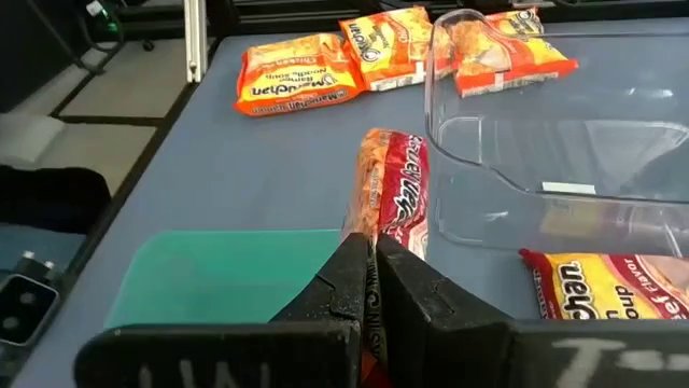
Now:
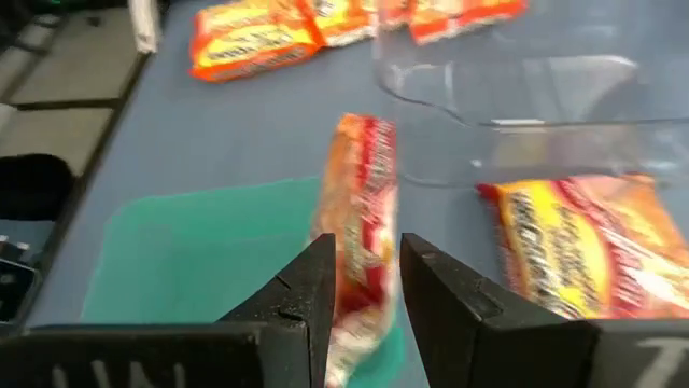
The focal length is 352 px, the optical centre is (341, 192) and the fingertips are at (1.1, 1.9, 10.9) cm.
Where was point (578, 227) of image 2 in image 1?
[639, 312]
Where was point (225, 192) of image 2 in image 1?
[253, 234]
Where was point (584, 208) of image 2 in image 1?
[645, 292]
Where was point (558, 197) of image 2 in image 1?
[614, 275]
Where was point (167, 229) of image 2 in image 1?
[191, 264]
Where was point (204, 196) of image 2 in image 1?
[231, 236]
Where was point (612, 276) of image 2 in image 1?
out of view
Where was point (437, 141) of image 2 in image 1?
[477, 198]
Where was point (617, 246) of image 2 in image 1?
out of view
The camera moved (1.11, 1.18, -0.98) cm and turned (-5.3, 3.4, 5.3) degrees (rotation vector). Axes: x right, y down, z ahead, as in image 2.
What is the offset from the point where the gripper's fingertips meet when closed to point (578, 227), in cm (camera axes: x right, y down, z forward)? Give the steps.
In image 1: (639, 312)
Lens distortion: small
With the camera's turn undone = (639, 312) rotated by (5.3, -3.4, -5.3) degrees = (606, 247)
Parallax in x = 606 - 578 = 28 px
Pixels from centre = 606 - 341 = 265 px
Depth = (focal length · move right - pixels from centre · move ahead) / parallax = (352 · 1.11 - 265 · (-0.98)) / 28 = (390.72 - (-259.7)) / 28 = 650.42 / 28 = 23.2 cm
Right of the camera ≈ 15.8 cm
Down from the camera ≈ 2.4 cm
Offset = (right, down, depth) - fingertips = (15.8, 2.4, 23.2) - (1.1, 1.9, 10.9) = (14.7, 0.5, 12.3) cm
Would closing now pinch that exact spot? no
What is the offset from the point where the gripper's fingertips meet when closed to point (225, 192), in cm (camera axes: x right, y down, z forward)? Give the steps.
In image 1: (253, 234)
Lens distortion: small
With the camera's turn undone = (253, 234) rotated by (5.3, -3.4, -5.3) degrees = (234, 211)
Parallax in y = 211 - 192 = 19 px
Pixels from centre = 211 - 192 = 19 px
Depth = (focal length · move down - pixels from centre · move ahead) / parallax = (352 · 1.18 - 19 · (-0.98)) / 19 = (415.36 - (-18.62)) / 19 = 433.98 / 19 = 22.8 cm
Right of the camera = (x - centre x) · depth / focal length = (225 - 341) · 22.8 / 352 = -7.5 cm
Down from the camera = (y - centre y) · depth / focal length = (192 - 192) · 22.8 / 352 = 0.0 cm
Offset = (right, down, depth) - fingertips = (-7.5, 0.0, 22.8) - (1.1, 1.9, 10.9) = (-8.6, -1.9, 11.9) cm
Would closing now pinch that exact spot? no
